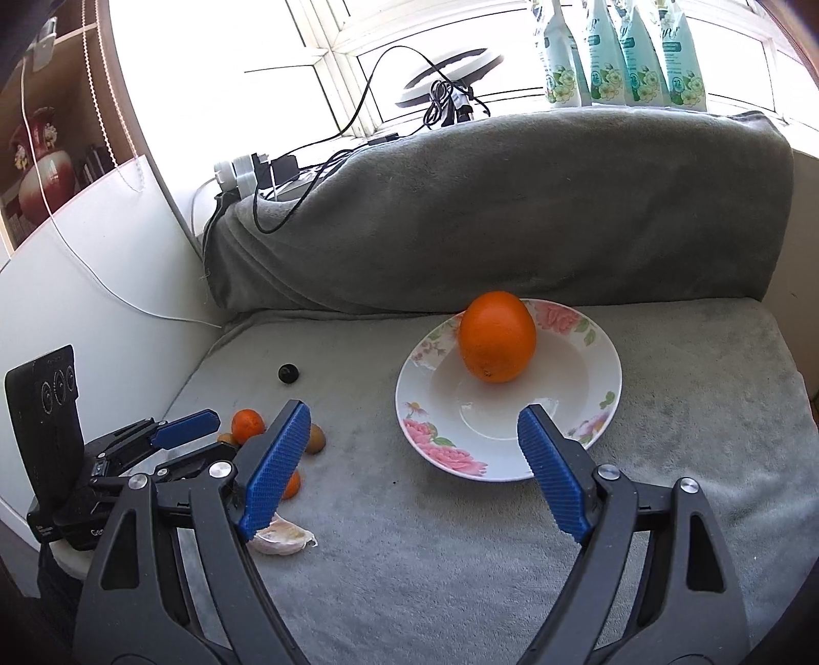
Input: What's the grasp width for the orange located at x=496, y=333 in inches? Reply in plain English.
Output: I'd put it at 2.5 inches.
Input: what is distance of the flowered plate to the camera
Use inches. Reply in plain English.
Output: Its depth is about 9.6 inches.
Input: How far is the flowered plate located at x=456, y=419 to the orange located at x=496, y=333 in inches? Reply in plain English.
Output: 3.0 inches or so.
